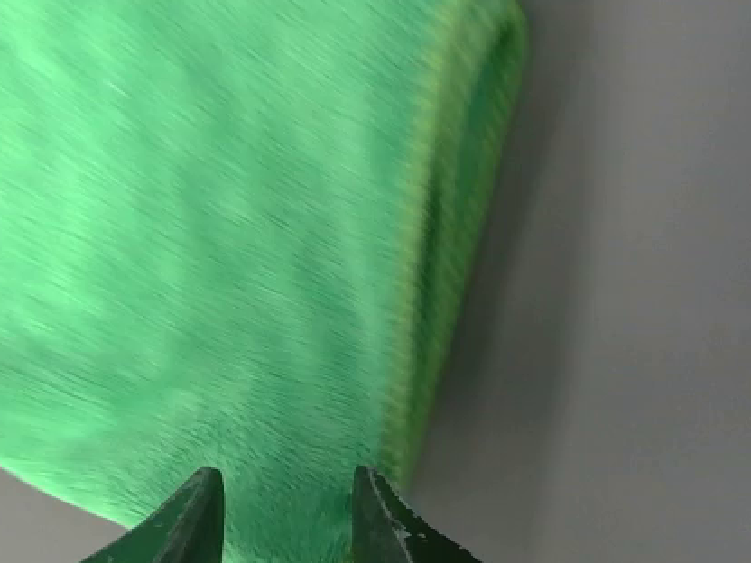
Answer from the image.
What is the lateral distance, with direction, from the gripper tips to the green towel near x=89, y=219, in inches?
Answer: left 2 in
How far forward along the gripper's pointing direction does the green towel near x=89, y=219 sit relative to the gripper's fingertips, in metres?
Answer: approx. 0.06 m
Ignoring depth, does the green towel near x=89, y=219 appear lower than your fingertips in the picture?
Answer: no
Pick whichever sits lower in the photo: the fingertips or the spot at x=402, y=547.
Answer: the spot at x=402, y=547
